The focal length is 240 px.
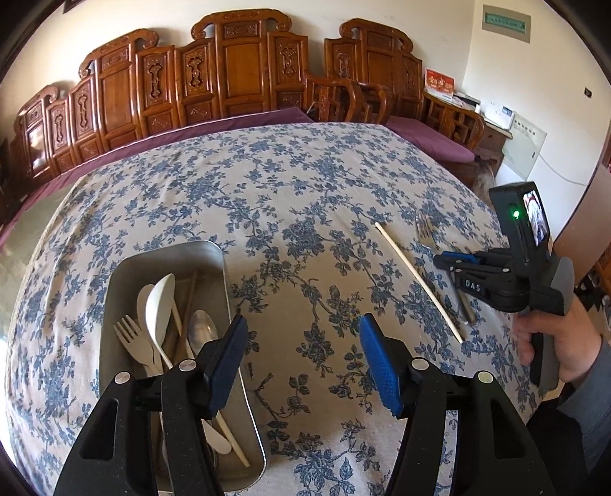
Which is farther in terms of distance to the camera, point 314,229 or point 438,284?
point 314,229

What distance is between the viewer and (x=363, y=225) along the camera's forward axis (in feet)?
1.045

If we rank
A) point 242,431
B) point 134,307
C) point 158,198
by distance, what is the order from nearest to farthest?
point 242,431
point 134,307
point 158,198

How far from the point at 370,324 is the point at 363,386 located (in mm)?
110

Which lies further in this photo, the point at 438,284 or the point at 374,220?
the point at 374,220

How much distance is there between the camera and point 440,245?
302 millimetres

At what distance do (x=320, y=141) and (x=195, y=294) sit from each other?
45.2cm

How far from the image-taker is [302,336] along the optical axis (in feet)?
0.677

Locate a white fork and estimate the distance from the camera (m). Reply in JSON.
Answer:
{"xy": [132, 340], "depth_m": 0.163}

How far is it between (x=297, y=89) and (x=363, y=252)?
3.852 ft

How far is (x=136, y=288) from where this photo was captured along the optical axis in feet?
0.659

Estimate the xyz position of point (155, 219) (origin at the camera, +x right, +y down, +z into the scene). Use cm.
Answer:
(-22.8, -4.6, 30.5)

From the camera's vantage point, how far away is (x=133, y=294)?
7.73 inches

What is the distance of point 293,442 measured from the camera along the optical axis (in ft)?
0.456

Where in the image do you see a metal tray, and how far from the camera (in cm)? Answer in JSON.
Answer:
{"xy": [121, 275], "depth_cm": 18.1}

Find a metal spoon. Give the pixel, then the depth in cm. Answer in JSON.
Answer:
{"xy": [201, 328], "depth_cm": 18.8}

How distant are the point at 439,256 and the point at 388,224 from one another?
0.293 ft

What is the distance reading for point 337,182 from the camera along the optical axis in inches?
15.35

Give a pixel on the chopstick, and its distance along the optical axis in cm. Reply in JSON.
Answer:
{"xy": [418, 278], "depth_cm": 25.7}

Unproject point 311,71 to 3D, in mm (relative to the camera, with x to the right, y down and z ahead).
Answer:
(35, -996, 1056)

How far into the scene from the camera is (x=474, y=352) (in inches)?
7.54
